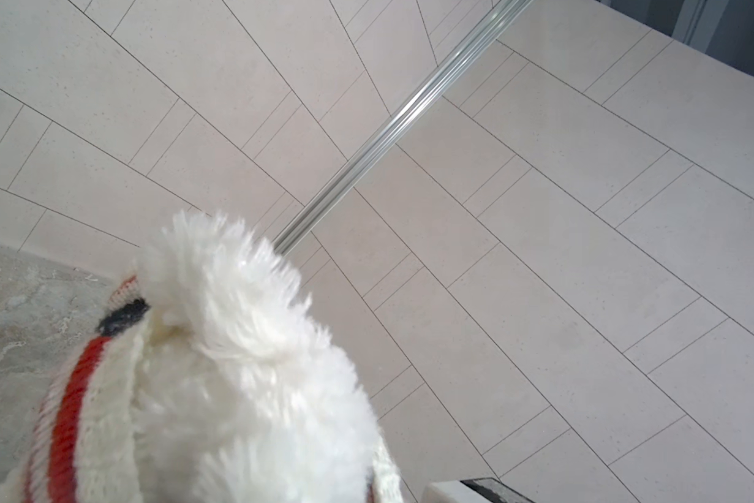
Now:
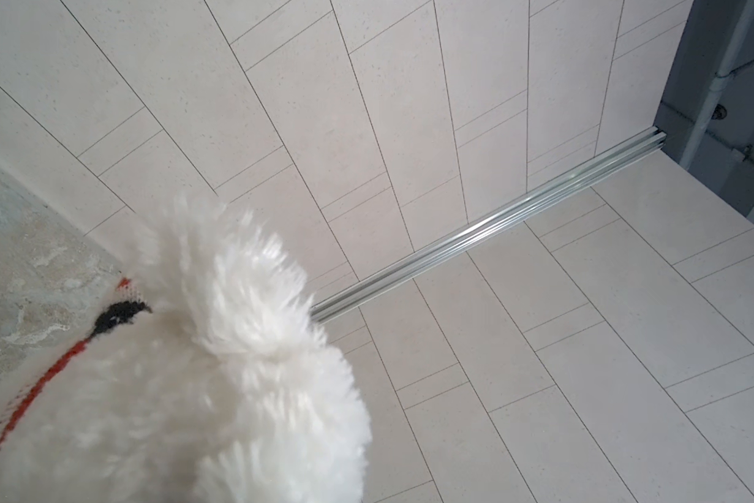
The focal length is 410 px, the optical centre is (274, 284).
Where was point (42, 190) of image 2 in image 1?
out of view
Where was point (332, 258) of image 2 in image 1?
[271, 194]
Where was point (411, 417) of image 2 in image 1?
[382, 315]
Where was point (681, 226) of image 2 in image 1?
[585, 51]
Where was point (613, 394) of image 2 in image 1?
[551, 233]
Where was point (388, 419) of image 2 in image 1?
[361, 324]
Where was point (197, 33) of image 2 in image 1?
[45, 11]
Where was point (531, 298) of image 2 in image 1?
[464, 168]
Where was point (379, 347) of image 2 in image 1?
[338, 262]
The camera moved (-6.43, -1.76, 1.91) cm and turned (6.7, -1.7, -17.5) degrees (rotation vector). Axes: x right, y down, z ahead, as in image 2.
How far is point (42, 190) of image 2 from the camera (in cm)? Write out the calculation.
In image 1: out of view, so can't triangulate
Estimated depth ≈ 58.9 cm
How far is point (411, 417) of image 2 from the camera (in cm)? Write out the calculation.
In image 1: (382, 315)
Lens distortion: small, but non-square pixels can throw off triangulation
Estimated depth ≈ 77.1 cm
